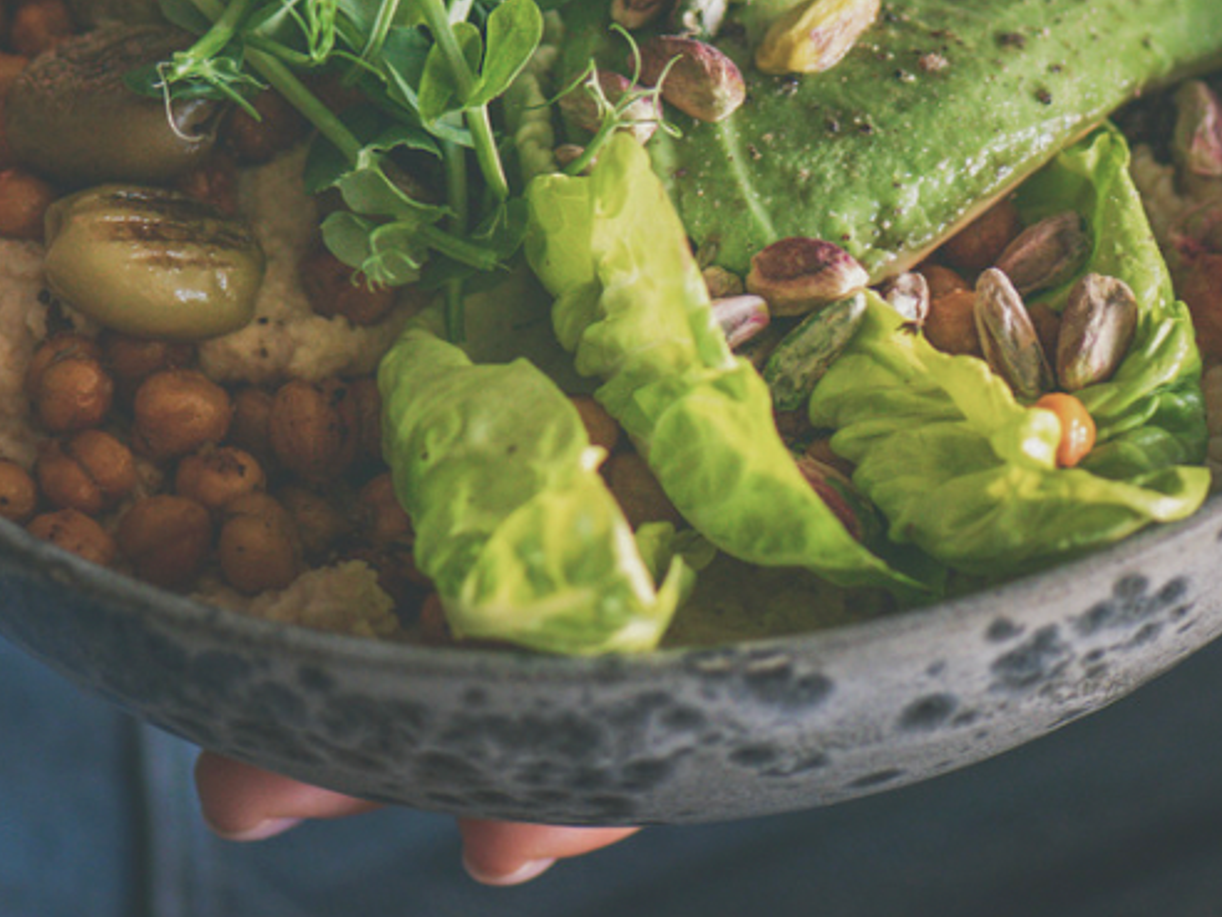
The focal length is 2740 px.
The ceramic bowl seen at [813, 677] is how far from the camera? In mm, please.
277
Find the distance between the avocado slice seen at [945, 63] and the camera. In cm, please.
33.7
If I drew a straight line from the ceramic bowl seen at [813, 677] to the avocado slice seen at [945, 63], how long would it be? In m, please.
0.089
